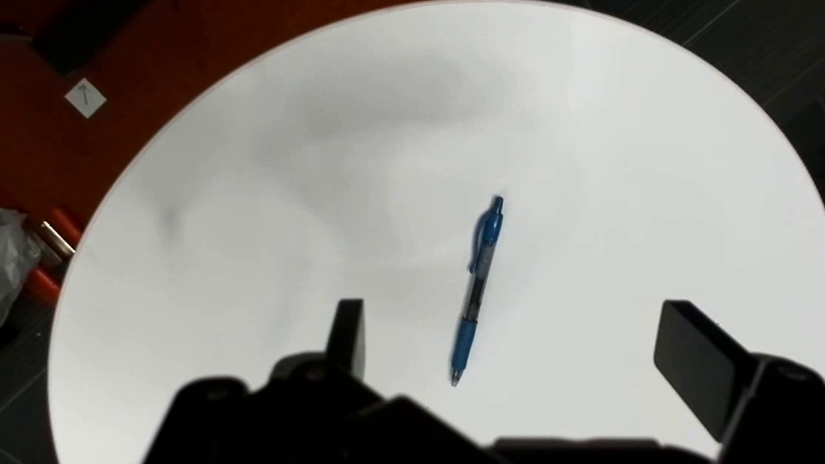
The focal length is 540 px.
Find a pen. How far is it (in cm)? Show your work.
Pixel: (475, 293)
Opposite edges: (451, 381), (496, 195)
Size in pixels = sqrt((496 - 451)**2 + (381 - 195)**2) = 191 px
True size ~ 13.9 cm
Depth = focal length * true size / size in pixels = 540 * 13.9 / 191 = 39.3 cm
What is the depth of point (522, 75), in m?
0.338
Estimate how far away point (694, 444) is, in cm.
44.4
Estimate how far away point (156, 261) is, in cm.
35.4
